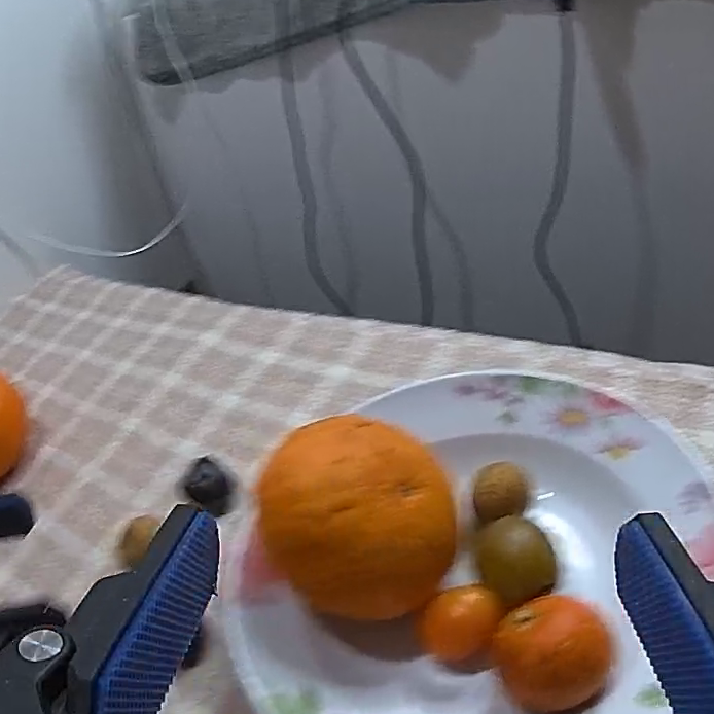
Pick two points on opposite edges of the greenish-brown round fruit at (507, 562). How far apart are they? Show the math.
True size ≈ 2.5 cm
Opposite edges: (480, 575), (548, 543)
Size in pixels = sqrt((548 - 480)^2 + (575 - 543)^2) = 75 px
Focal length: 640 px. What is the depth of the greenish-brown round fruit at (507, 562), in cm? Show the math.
Distance = focal length * true size / size in pixels = 640 * 2.5 / 75 = 21.3 cm
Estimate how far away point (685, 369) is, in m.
0.304
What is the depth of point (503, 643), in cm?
18.0
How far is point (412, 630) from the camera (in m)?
0.218
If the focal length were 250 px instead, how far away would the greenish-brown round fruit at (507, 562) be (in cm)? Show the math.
Distance = focal length * true size / size in pixels = 250 * 2.5 / 75 = 8.3 cm
